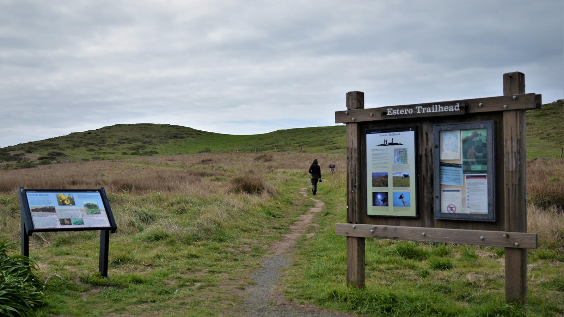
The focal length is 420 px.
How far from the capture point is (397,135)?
18.5ft

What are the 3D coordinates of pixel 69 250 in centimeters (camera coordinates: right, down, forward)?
(-426, 184, 836)

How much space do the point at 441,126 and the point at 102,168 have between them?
42562mm

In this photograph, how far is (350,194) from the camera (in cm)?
601

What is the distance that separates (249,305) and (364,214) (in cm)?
203

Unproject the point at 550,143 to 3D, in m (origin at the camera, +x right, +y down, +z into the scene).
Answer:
(29.31, -1.64, 45.56)

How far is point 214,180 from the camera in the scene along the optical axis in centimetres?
2345

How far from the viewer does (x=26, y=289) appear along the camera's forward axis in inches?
202

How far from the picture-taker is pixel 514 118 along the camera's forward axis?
489 centimetres

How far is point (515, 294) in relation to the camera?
16.2 feet

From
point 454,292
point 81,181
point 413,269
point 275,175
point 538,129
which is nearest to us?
point 454,292

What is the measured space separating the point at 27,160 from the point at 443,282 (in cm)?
7006

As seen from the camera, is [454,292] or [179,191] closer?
[454,292]

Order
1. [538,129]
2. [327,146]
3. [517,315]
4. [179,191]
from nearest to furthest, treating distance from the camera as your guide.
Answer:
[517,315], [179,191], [538,129], [327,146]

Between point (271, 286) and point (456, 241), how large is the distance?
115 inches

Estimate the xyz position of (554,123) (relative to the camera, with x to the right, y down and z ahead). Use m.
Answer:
(40.54, -5.27, 62.12)

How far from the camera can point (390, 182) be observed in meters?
5.69

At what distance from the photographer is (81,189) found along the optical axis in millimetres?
6781

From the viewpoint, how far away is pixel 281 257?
344 inches

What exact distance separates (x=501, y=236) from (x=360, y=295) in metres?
1.89

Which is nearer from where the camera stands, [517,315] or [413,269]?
[517,315]

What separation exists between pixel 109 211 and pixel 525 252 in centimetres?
604

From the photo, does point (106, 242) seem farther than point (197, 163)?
No
